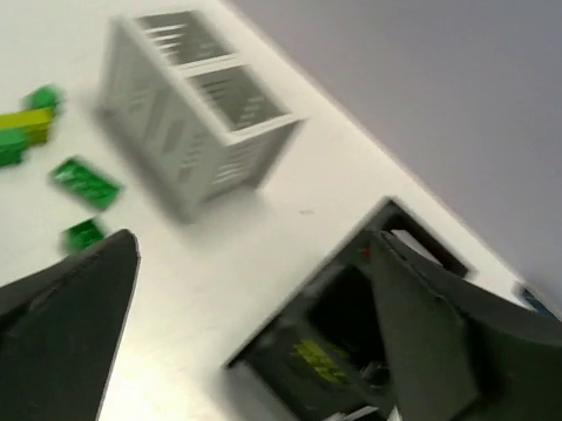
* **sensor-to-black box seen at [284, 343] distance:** 36.6 centimeters
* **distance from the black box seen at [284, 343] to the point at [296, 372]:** 3.2 centimeters
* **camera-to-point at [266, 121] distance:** 48.2 centimeters
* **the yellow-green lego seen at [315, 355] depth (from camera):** 33.8 centimeters
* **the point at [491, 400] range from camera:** 7.3 centimeters
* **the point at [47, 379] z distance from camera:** 9.3 centimeters
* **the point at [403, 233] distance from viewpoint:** 45.1 centimeters
